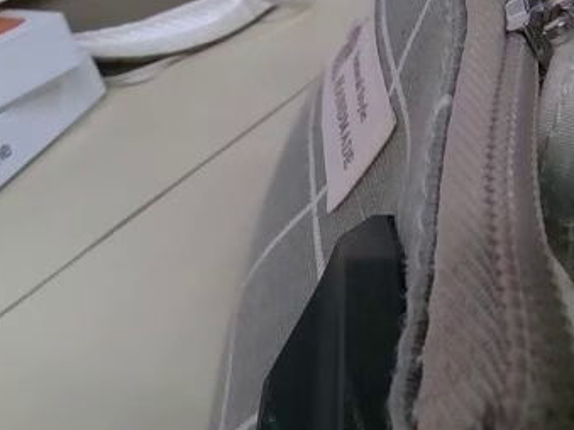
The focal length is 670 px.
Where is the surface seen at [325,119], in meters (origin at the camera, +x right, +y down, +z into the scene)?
(0.008, -0.020, 0.139)

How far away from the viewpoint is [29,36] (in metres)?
0.31

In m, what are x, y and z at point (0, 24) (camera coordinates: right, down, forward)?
(-0.135, -0.091, 0.324)

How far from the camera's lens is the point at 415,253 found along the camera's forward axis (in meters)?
0.07

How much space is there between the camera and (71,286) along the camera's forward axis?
0.770 ft

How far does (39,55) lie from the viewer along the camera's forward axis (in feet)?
1.03

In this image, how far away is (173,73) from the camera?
37.8 centimetres

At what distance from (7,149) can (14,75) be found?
1.32 inches

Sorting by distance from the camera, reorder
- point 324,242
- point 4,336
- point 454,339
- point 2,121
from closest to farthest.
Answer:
1. point 454,339
2. point 324,242
3. point 4,336
4. point 2,121

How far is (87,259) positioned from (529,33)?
197mm

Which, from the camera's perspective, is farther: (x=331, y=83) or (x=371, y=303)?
(x=331, y=83)

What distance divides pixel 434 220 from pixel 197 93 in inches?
11.60

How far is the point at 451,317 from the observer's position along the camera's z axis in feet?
0.20

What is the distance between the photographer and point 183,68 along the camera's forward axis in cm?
38.2

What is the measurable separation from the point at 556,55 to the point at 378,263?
34mm

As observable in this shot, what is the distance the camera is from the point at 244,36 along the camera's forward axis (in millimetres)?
402

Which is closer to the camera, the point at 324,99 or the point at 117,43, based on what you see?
the point at 324,99

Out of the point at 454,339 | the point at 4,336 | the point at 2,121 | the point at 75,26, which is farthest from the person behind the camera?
the point at 75,26

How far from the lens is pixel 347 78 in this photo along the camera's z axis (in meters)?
0.14

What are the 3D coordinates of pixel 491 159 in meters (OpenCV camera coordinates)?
(0.021, -0.006, 0.068)

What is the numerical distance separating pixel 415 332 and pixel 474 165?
0.062 ft

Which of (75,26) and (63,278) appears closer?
(63,278)
